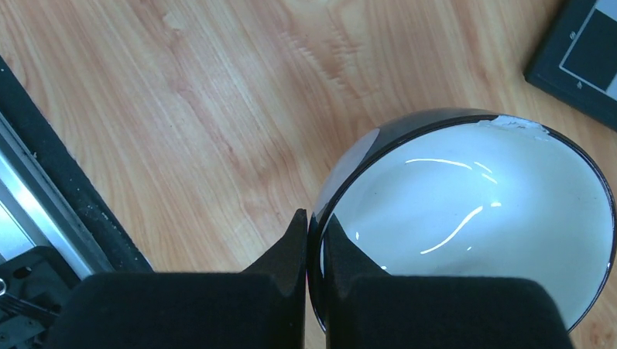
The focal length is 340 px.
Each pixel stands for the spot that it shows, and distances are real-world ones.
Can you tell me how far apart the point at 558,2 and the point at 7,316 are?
39.5cm

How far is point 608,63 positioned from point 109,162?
30.5 cm

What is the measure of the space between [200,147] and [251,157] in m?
0.032

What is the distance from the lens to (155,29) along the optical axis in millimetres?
191

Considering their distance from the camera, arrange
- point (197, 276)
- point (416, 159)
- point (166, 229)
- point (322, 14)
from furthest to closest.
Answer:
1. point (166, 229)
2. point (322, 14)
3. point (416, 159)
4. point (197, 276)

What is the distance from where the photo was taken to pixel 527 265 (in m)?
0.140

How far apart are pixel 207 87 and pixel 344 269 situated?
0.155m

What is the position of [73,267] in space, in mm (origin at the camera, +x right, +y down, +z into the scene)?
(-152, 60, 218)

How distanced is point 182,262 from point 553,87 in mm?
257

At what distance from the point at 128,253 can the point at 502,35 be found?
0.281 metres

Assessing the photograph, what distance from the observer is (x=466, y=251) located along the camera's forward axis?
151 millimetres

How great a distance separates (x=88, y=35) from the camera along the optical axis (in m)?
0.189

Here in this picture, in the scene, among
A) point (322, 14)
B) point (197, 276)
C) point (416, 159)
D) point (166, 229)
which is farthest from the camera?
point (166, 229)

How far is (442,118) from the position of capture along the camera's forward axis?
10.9cm

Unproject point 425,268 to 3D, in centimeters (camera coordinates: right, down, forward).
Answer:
(5.4, 4.4, 15.3)

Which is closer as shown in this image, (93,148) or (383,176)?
(383,176)

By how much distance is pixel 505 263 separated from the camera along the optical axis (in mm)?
145

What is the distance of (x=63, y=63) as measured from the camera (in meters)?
0.192

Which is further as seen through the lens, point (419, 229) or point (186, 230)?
point (186, 230)

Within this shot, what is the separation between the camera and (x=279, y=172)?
0.214 m

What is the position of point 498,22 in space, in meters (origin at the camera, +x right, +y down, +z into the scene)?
(0.117, -0.094, 0.201)

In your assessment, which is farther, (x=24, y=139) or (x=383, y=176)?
(x=24, y=139)

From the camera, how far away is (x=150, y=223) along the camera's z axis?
0.216 meters
